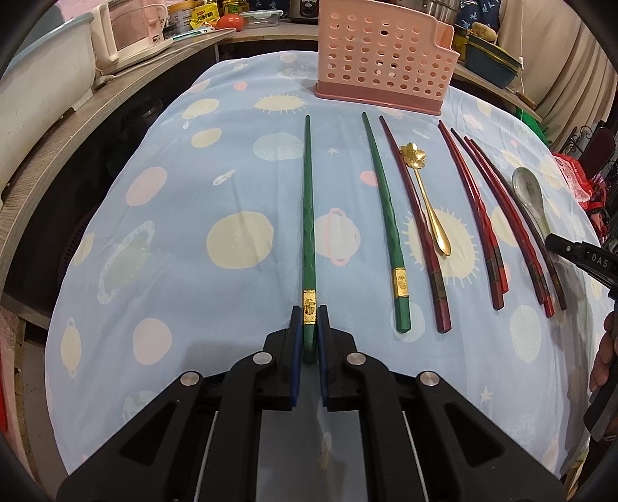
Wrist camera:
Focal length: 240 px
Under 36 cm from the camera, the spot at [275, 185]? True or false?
True.
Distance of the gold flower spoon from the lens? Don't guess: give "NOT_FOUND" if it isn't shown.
~18.1 cm.
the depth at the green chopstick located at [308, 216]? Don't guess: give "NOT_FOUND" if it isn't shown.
~16.1 cm.
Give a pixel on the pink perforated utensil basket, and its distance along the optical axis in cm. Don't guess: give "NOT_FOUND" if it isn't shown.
[382, 58], 20.5 cm
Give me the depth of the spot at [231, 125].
~22.1 cm.
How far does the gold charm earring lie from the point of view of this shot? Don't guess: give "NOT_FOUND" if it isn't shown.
NOT_FOUND
